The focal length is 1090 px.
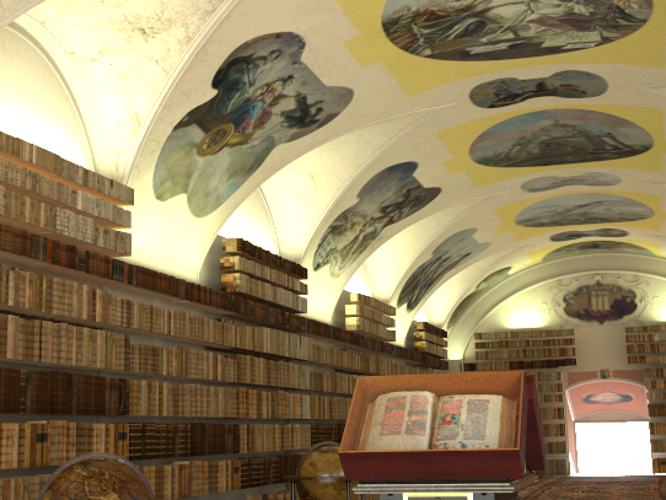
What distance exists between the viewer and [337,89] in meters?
17.2

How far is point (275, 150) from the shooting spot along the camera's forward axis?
18.0 metres

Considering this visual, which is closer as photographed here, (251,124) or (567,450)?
(251,124)

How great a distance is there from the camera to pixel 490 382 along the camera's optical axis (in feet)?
26.0

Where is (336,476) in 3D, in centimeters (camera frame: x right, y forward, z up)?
(4, 1486, -304)

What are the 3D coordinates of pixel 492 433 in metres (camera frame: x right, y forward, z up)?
(1.08, 7.50, -1.24)

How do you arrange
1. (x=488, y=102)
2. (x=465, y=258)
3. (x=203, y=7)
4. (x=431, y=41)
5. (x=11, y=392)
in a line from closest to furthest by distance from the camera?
(x=11, y=392) → (x=203, y=7) → (x=431, y=41) → (x=488, y=102) → (x=465, y=258)

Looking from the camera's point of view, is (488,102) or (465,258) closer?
(488,102)

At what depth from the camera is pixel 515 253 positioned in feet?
116

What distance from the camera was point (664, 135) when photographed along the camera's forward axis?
71.1ft

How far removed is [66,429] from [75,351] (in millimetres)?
911

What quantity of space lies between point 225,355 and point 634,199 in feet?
47.8

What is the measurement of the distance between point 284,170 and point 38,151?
9204 millimetres

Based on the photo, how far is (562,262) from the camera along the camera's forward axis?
1509 inches

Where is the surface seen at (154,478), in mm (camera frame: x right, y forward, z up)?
(-2386, 14646, -3043)

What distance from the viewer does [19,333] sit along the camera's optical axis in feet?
38.5

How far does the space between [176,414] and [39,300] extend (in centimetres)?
390

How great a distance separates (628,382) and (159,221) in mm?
24928

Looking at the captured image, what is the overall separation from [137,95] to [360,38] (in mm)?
3480

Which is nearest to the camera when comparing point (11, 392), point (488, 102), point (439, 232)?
point (11, 392)

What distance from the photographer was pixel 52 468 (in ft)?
44.1

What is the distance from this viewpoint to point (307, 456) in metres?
15.2

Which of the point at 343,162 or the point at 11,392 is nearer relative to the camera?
the point at 11,392
